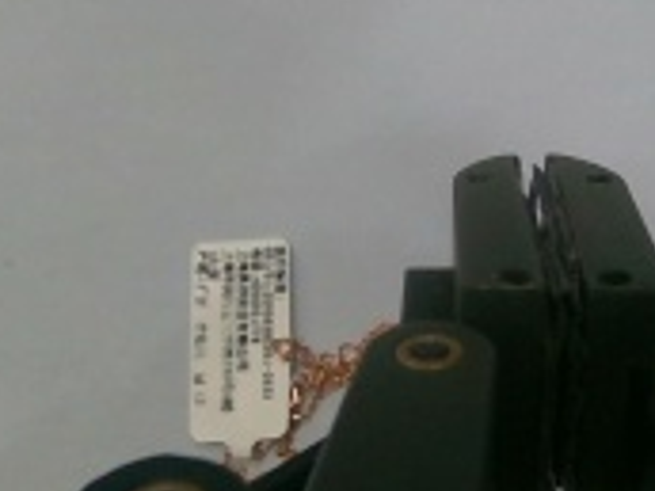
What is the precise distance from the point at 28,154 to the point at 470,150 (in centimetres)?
7.0

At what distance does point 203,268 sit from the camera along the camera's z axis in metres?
0.134

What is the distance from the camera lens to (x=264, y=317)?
0.432 feet

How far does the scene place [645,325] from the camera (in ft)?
0.262

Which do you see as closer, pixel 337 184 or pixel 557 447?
pixel 557 447

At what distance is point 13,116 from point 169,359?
47 mm

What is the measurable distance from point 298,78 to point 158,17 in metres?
0.026

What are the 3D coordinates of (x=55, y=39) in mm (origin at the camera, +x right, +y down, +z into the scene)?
(-43, -34, 145)

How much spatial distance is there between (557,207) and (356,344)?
0.140ft

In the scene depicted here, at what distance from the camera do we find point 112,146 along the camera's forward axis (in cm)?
14.0

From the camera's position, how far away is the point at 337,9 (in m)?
0.140

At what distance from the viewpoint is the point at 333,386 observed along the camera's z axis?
128 mm

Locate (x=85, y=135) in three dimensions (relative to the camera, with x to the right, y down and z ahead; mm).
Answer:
(-38, -18, 141)

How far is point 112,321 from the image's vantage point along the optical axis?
0.135 m

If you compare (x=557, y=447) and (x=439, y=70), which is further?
(x=439, y=70)

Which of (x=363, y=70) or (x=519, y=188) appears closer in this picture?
(x=519, y=188)

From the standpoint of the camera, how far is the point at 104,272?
13.6 centimetres

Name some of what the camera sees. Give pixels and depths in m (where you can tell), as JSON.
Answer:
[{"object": "thin coppery chain", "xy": [317, 371]}, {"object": "small white printed tag", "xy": [238, 329], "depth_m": 0.132}]
